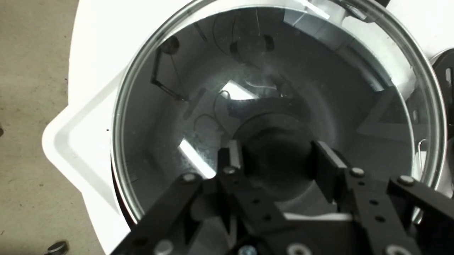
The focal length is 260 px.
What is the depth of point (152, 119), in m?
0.207
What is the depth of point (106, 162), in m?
0.325
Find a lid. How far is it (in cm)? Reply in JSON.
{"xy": [273, 73], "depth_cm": 19.7}
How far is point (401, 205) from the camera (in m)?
0.115
